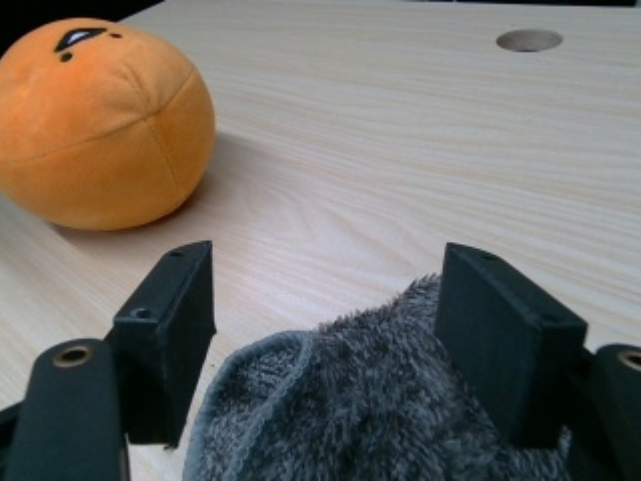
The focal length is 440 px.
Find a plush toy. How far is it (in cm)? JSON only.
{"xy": [89, 123], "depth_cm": 20.3}
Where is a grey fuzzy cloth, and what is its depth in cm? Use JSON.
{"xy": [339, 403], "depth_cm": 13.1}
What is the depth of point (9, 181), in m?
0.22
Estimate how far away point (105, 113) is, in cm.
20.4
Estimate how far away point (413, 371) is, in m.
0.13
